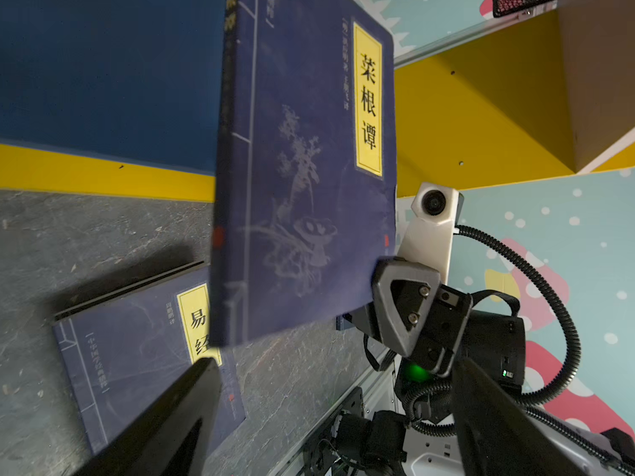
* **the top navy book @ (307,132) left or right of hand:** left
* **gripper advance to level with the top navy book @ (307,132):** 72 mm
* **the top navy book @ (307,132) above/below tool axis (wrist cam):** up: 60 mm
